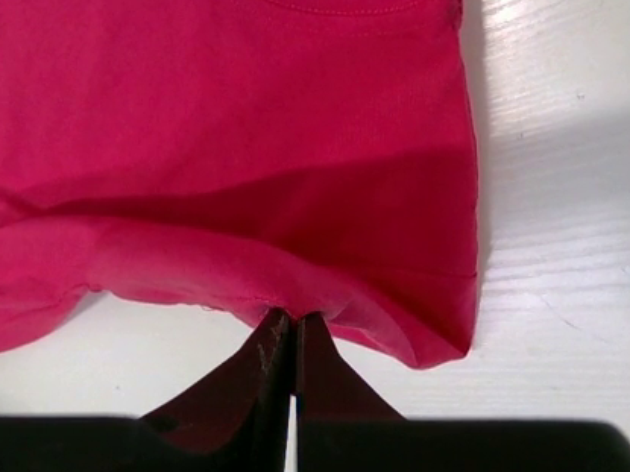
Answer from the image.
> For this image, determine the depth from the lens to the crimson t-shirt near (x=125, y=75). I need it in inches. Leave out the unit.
10.4
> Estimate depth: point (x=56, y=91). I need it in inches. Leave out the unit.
11.4
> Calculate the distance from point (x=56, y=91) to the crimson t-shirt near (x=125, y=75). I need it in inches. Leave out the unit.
1.9
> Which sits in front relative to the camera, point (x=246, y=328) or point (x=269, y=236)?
point (x=269, y=236)
